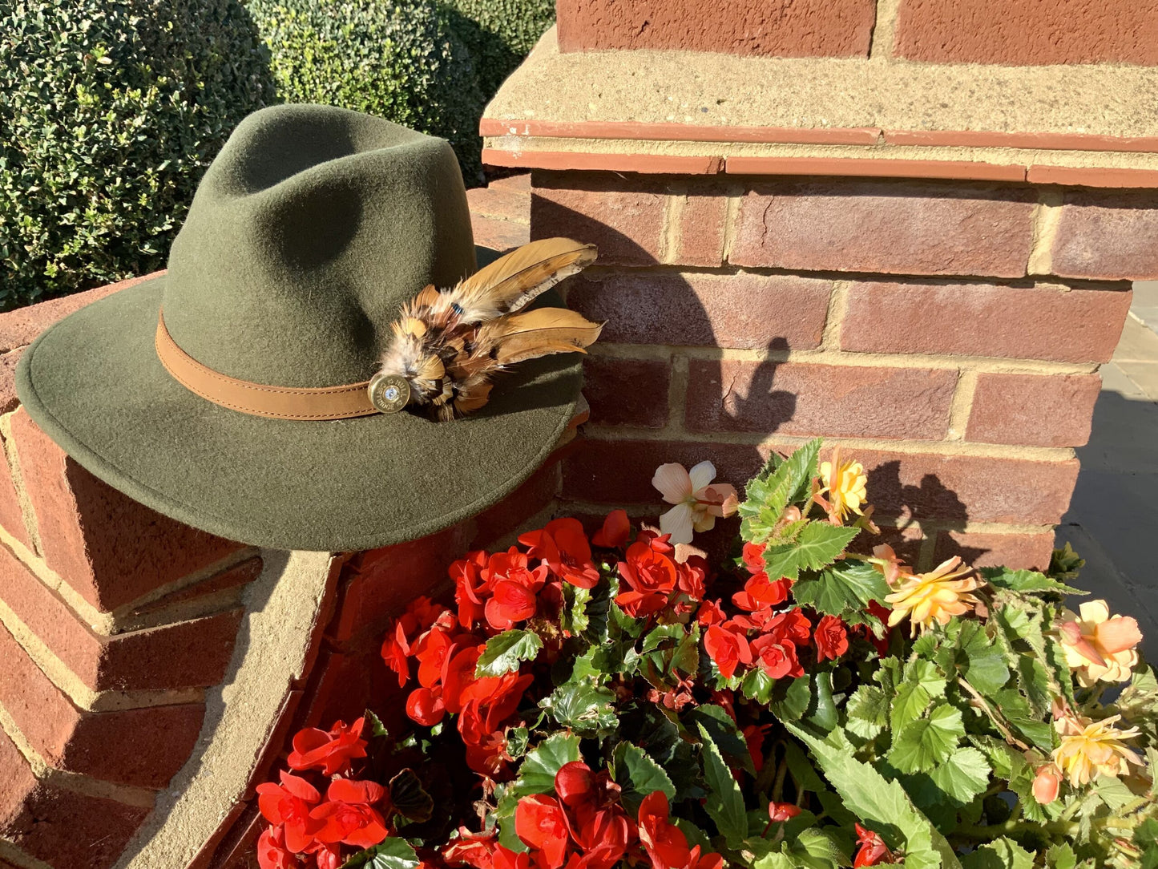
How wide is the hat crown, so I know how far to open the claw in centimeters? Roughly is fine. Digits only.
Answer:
20
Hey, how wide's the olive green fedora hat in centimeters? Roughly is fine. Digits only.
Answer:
28
